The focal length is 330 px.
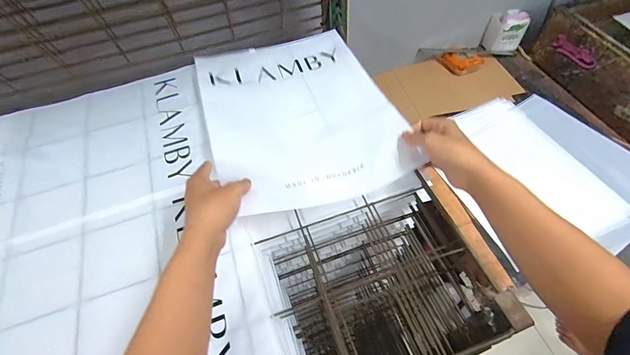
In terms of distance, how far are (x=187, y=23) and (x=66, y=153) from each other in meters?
0.301

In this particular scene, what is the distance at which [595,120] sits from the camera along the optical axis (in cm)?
90.0

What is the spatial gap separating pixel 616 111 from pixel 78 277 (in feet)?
3.885

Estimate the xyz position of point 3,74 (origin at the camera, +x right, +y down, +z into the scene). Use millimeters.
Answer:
(-523, -173, 561)

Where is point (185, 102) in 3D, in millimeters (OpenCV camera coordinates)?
(-238, -138, 613)

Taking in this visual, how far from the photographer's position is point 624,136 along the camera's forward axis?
0.849 metres

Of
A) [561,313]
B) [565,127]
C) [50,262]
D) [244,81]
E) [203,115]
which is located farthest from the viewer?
[565,127]

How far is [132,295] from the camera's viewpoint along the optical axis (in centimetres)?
42.9

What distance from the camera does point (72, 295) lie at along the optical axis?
428 mm

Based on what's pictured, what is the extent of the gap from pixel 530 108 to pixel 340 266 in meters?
0.705

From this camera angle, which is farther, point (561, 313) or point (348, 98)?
point (348, 98)

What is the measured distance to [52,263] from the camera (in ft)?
1.475

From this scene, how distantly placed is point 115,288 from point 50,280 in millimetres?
89

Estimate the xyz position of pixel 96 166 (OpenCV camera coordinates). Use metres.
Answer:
(-0.354, -0.017, 0.542)

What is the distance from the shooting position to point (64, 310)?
1.370 ft

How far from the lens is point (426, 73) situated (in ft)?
3.342

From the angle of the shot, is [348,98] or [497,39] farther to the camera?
[497,39]

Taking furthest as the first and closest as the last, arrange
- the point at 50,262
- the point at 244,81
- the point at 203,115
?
the point at 244,81 > the point at 203,115 > the point at 50,262

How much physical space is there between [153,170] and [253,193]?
0.627 ft

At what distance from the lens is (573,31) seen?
2.897 feet

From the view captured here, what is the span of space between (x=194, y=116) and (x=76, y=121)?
0.691 ft

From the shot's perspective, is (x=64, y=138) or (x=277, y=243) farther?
(x=64, y=138)

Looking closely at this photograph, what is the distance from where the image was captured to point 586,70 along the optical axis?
2.897 feet
